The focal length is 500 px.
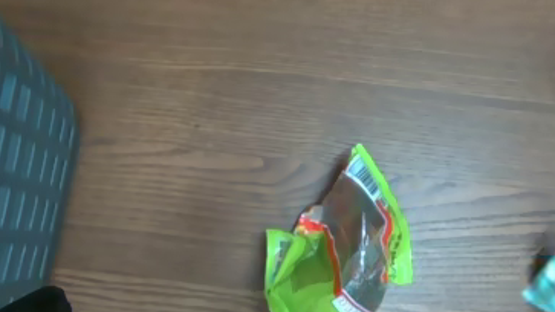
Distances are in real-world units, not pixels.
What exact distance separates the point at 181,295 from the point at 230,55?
0.238 metres

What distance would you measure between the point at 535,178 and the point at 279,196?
0.255 meters

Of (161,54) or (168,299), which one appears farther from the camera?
(161,54)

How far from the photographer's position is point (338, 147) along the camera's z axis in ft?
1.597

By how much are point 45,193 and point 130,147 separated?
0.092 metres

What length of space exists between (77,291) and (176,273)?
9.0 cm

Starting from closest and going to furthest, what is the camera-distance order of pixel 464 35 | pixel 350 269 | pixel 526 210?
pixel 350 269, pixel 526 210, pixel 464 35

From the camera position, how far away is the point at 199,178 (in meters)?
0.487

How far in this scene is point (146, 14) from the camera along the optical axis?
0.527 m

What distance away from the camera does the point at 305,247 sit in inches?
17.19

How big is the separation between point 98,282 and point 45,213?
0.082 m

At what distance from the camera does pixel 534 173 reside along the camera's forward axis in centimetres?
47.1

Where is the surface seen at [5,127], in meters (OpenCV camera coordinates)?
(-0.179, -0.019, 0.346)

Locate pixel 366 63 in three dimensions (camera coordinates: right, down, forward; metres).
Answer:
(0.092, -0.096, 0.504)

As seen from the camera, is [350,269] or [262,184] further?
[262,184]

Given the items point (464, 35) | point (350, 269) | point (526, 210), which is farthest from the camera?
point (464, 35)

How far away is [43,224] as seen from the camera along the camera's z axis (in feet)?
1.427

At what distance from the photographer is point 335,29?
0.514 meters

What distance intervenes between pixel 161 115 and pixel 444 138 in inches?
11.09

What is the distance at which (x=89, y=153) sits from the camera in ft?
1.631

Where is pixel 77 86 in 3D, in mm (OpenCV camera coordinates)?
(-198, -70, 513)

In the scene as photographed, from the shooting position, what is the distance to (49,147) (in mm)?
427

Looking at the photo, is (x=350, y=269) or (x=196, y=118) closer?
(x=350, y=269)
